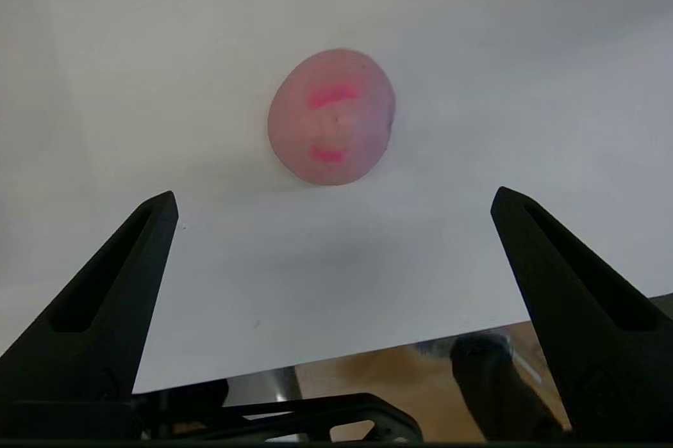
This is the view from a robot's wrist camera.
Q: Could you tell me the width of the peach at (331, 118)? Tell me briefly.
A: It's about 2.9 inches across.
